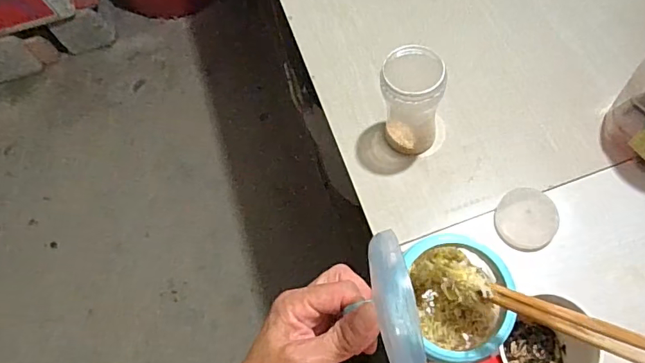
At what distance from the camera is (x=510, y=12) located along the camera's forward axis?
58.8 cm

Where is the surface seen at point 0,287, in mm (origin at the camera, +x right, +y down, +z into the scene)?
(-862, 287, 1377)

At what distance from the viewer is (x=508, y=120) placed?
20.42 inches

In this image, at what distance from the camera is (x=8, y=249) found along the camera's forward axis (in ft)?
4.70

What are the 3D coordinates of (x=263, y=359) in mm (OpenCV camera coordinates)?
(-32, 101, 272)

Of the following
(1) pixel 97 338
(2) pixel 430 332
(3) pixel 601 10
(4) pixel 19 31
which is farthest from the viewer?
(4) pixel 19 31

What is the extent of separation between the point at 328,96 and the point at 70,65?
1.45 m

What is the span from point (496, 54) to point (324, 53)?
218 mm

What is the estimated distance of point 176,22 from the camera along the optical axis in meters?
1.72

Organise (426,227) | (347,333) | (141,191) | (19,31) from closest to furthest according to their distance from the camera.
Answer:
(347,333), (426,227), (141,191), (19,31)

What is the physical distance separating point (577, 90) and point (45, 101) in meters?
1.68

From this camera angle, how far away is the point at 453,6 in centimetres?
60.6

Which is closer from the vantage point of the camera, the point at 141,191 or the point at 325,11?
the point at 325,11

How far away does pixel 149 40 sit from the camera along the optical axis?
67.87 inches

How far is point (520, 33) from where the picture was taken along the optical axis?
57.0cm

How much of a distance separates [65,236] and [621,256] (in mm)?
1441

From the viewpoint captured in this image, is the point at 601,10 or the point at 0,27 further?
the point at 0,27

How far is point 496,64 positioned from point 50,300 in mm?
1309

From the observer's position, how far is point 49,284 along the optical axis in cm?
136.5

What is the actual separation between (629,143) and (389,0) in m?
0.35

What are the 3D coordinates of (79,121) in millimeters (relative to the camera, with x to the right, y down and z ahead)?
(-780, -196, 1623)

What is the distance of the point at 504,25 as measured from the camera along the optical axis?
1.896ft

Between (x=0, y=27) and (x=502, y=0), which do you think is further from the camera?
(x=0, y=27)
